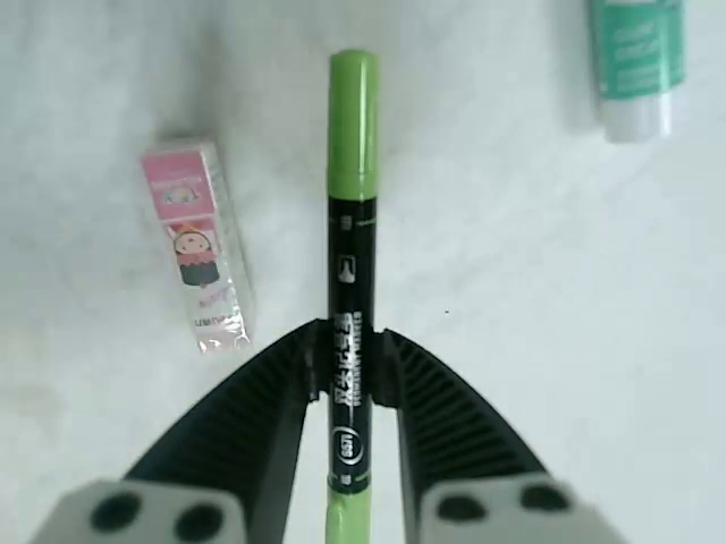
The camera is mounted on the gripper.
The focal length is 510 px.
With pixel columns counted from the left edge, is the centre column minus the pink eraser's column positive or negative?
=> positive
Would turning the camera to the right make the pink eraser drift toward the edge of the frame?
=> yes
